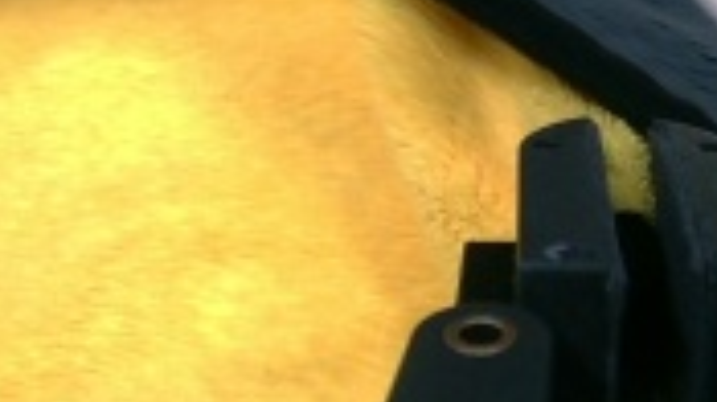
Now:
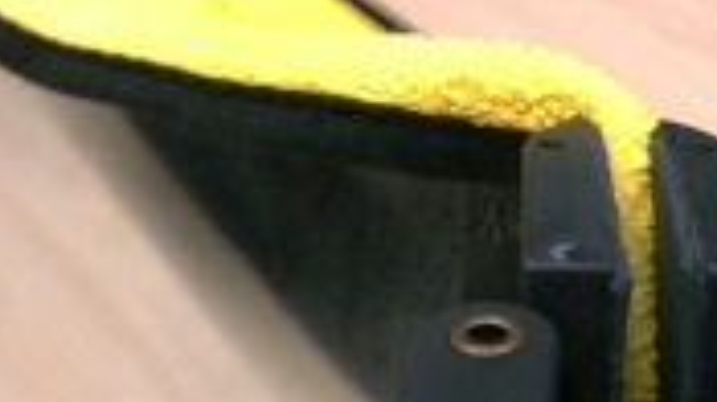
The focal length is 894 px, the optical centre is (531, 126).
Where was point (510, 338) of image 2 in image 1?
on the gripper
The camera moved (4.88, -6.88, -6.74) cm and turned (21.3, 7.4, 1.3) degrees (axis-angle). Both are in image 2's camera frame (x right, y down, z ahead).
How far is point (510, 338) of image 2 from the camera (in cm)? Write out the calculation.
Same point in image 1: it moves with the camera, so can't triangulate
Estimated depth: about 6.8 cm
